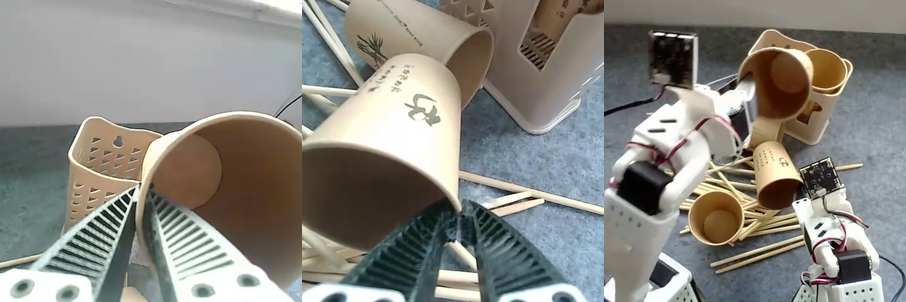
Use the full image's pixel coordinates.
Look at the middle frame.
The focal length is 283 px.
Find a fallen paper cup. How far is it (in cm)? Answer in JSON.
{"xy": [420, 38], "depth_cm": 17.0}
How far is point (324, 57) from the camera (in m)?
0.23
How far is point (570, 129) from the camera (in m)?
0.25
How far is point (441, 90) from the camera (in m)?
0.14
